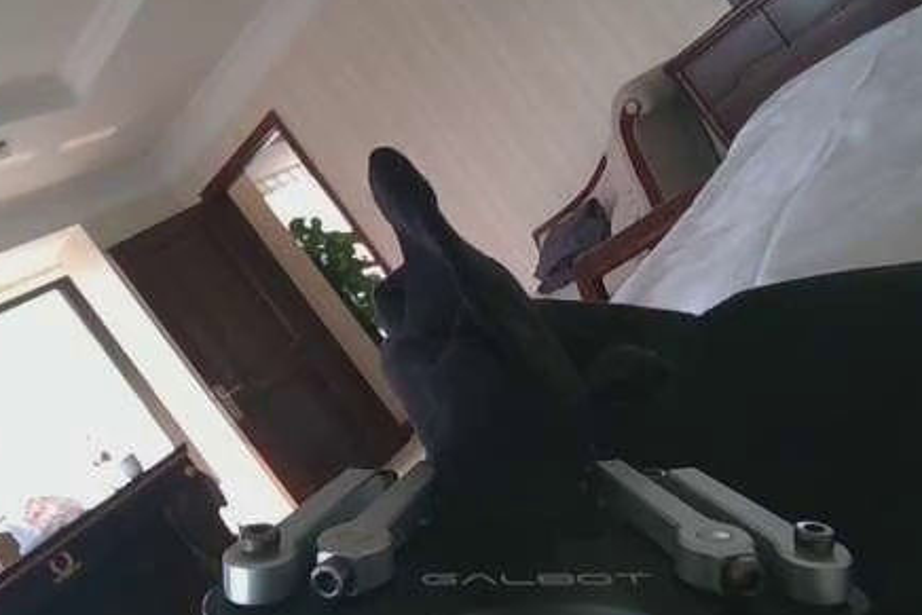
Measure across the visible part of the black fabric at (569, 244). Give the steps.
Physical span ≈ 40.8 cm
Opposite edges: (540, 279), (601, 207)
Apparent span = √((601 - 540)² + (279 - 207)²) = 94 px
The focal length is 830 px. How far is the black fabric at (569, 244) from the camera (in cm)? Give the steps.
Depth = focal length × physical span / apparent span = 830 × 40.8 / 94 = 360.3 cm
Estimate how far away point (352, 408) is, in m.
5.15
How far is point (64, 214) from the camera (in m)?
4.58
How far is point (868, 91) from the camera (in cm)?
80.9
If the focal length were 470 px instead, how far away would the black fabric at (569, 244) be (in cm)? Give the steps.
Depth = focal length × physical span / apparent span = 470 × 40.8 / 94 = 204.0 cm
